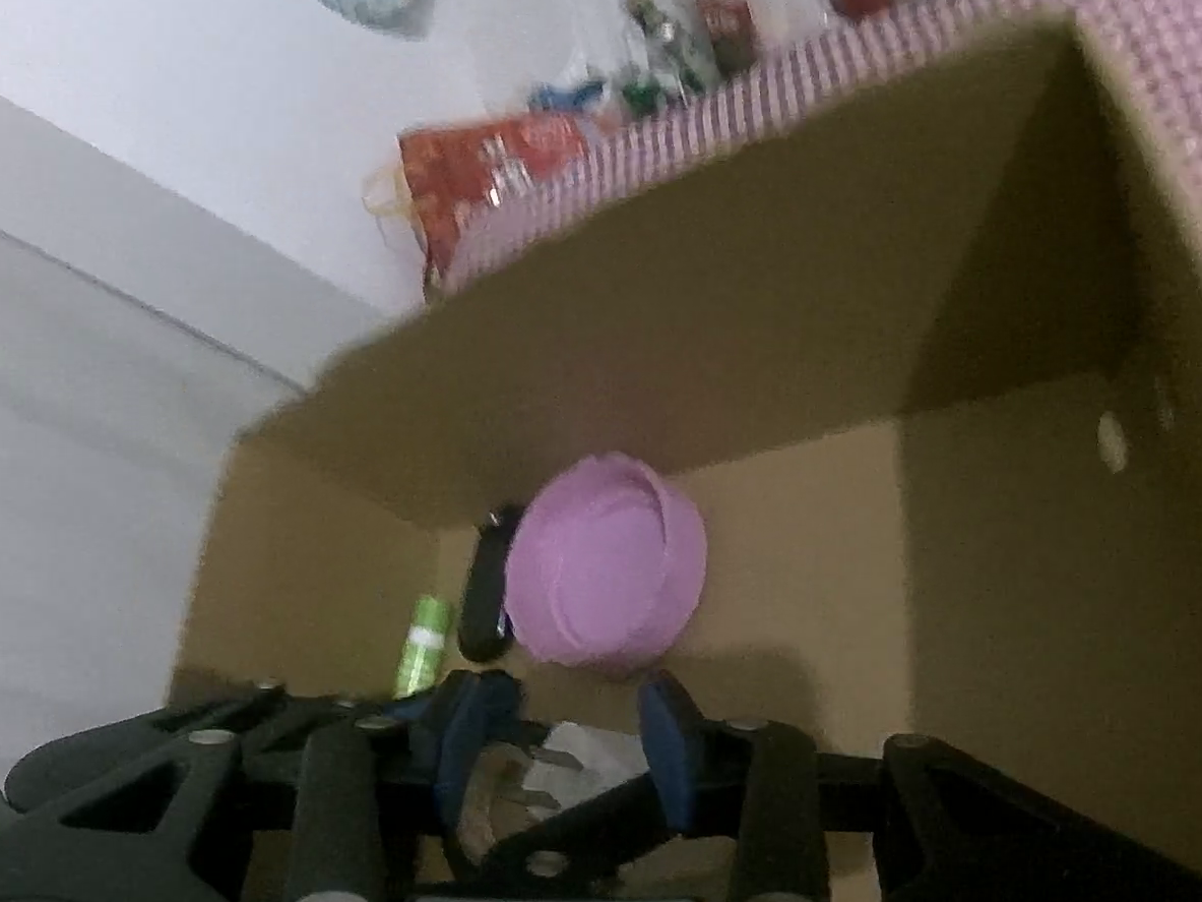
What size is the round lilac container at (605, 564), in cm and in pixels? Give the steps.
Actual size ≈ 7.4 cm
Opposite edges: (595, 665), (617, 454)
Size in pixels = sqrt((617 - 595)^2 + (665 - 454)^2) = 212 px
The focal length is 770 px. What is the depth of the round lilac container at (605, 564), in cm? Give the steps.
Distance = focal length * actual size / size in pixels = 770 * 7.4 / 212 = 26.9 cm
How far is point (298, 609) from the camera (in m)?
0.300
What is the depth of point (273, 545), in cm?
29.4
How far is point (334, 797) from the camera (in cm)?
7.6
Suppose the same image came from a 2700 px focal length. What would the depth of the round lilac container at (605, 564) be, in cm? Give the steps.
Distance = focal length * actual size / size in pixels = 2700 * 7.4 / 212 = 94.2 cm
